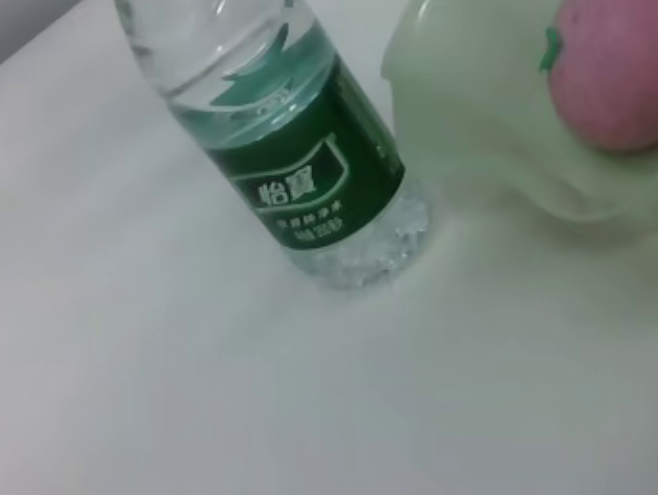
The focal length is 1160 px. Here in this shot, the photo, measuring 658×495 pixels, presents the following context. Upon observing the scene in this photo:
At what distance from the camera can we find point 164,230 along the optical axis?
1.786 feet

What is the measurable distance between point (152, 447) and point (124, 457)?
0.041 ft

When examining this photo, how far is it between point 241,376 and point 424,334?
0.08 meters

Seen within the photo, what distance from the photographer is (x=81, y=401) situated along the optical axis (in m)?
0.49

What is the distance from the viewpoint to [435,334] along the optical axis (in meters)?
0.41

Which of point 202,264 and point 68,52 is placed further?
point 68,52

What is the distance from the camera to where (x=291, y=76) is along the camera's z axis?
1.261 feet

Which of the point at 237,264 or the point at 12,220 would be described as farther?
the point at 12,220

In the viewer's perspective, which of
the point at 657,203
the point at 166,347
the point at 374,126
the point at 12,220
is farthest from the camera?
the point at 12,220

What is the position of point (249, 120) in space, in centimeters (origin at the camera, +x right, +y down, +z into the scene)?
(-2.6, -4.2, 38.8)

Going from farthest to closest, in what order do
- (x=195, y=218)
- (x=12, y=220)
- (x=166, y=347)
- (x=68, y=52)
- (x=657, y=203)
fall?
(x=68, y=52) → (x=12, y=220) → (x=195, y=218) → (x=166, y=347) → (x=657, y=203)

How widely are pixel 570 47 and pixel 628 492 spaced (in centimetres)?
15.3

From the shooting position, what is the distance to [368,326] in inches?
16.79

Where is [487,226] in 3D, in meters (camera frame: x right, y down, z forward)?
(0.059, -0.008, 0.430)

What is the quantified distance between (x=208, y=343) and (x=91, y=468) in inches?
2.47

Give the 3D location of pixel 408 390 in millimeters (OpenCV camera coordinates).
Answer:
(27, 48, 395)

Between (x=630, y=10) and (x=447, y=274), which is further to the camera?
(x=447, y=274)

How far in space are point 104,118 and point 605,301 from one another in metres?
0.36

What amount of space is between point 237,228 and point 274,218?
9.6cm

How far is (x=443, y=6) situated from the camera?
457 millimetres

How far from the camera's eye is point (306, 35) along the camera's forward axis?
1.272ft

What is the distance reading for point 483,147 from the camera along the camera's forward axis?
1.329ft

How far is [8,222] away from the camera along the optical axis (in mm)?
625
